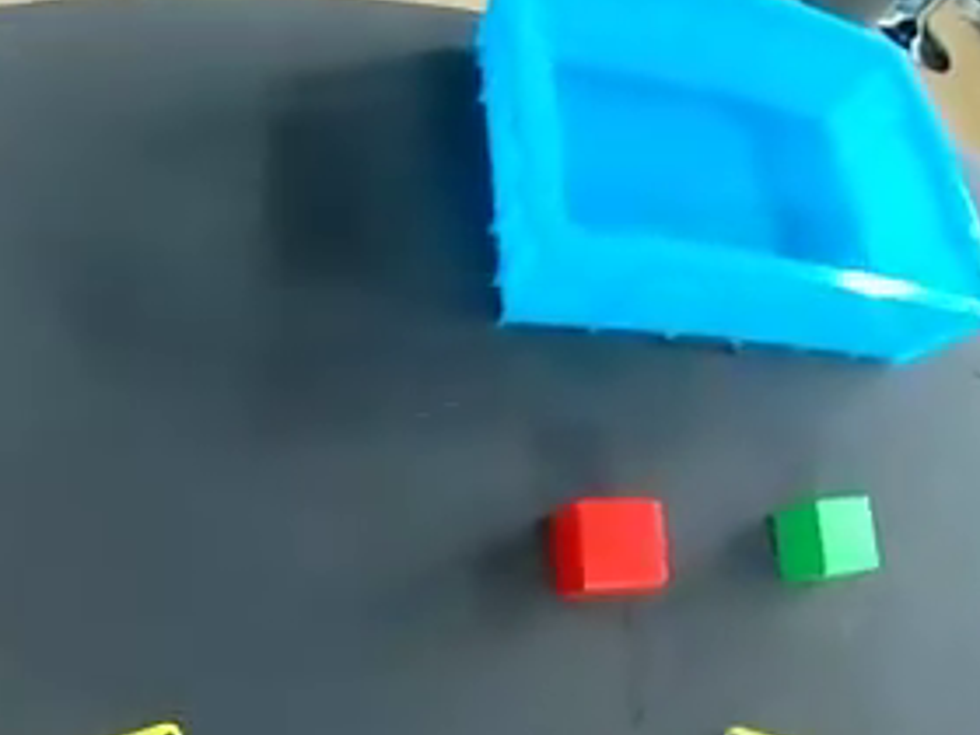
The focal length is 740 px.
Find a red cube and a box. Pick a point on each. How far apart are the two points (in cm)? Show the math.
Red cube: at (610, 544), depth ≈ 23.7 cm
Box: at (712, 162), depth ≈ 32.0 cm
Difference in the image plane ≈ 18.9 cm
Depth difference = 32.0 - 23.7 = 8.3 cm
Straight-line distance = sqrt(difference in the image plane^2 + depth difference^2) = sqrt(18.9^2 + 8.3^2) = 20.6 cm
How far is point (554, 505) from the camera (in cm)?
26.4
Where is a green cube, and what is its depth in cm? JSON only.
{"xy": [820, 537], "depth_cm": 25.3}
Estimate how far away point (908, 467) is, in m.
0.31
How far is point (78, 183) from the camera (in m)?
0.26
